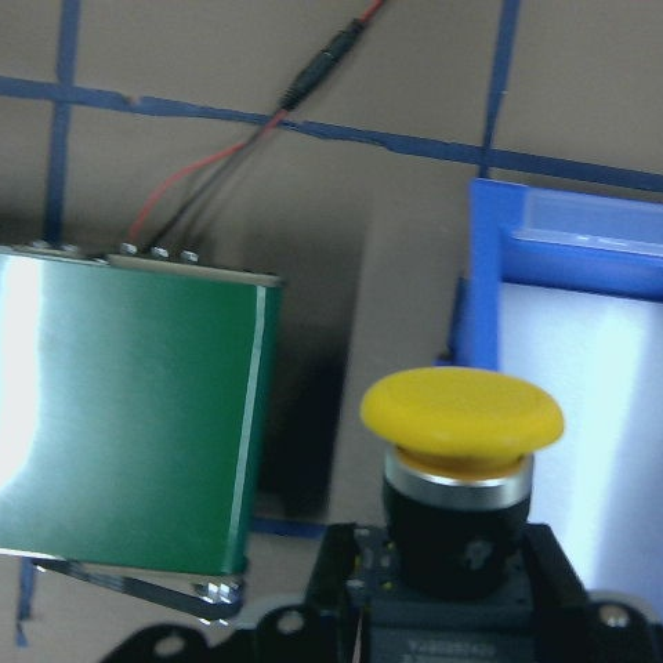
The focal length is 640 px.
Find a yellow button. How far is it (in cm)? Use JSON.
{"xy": [471, 417], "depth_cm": 13.0}
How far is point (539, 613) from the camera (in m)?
0.130
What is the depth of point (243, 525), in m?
0.321
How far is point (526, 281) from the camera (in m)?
0.363
